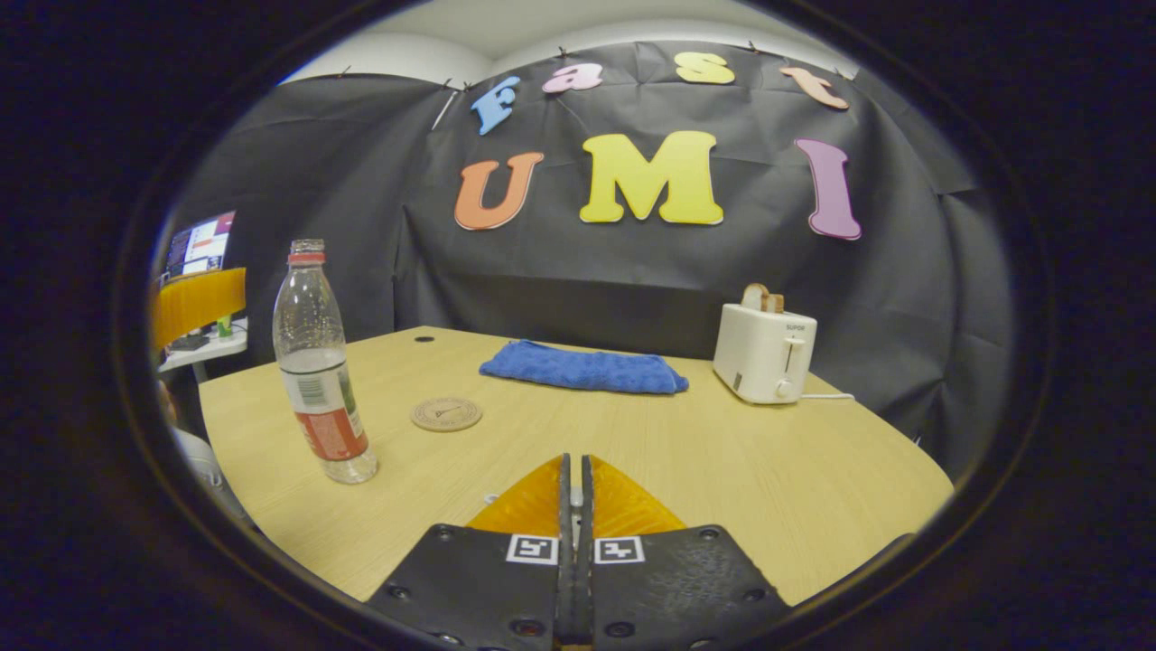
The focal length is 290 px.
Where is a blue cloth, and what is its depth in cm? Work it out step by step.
Location: (603, 372)
Edges: (494, 357), (686, 380)
Size in pixels = sqrt((686 - 494)^2 + (380 - 357)^2) = 193 px
Actual size ≈ 34.8 cm
Distance from the camera = focal length * actual size / size in pixels = 290 * 34.8 / 193 = 52.3 cm
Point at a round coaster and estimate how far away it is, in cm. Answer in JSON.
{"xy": [443, 414], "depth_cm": 31.5}
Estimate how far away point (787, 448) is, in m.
0.252
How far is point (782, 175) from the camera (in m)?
0.451
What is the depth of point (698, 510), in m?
0.178
